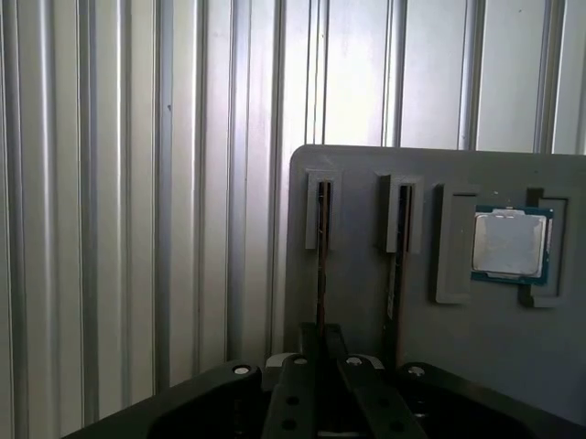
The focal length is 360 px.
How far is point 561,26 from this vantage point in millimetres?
180

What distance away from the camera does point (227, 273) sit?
0.630ft

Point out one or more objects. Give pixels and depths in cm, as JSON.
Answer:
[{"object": "square silver processor", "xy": [510, 243], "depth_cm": 17.2}, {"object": "grey tray", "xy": [366, 178], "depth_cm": 18.0}, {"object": "ram", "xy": [322, 240], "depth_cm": 17.5}]

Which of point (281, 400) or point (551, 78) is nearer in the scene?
point (281, 400)

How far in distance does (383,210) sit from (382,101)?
0.057 m

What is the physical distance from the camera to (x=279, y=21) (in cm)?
18.2

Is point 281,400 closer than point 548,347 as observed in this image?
Yes

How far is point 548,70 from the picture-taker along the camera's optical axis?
18.1cm

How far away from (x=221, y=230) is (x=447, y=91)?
136 mm

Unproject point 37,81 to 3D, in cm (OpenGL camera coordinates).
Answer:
(-13.4, 7.4, -18.7)

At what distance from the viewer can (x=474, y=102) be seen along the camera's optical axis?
0.183 metres

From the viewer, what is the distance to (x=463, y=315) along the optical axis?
0.605 feet

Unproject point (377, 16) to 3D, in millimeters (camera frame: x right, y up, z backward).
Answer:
(42, 105, -181)

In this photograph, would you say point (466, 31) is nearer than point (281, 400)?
No

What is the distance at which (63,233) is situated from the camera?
0.192 meters

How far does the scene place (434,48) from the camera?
181 millimetres

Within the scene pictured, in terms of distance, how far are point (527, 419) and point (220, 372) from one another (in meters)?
0.075

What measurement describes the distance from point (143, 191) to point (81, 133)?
45mm
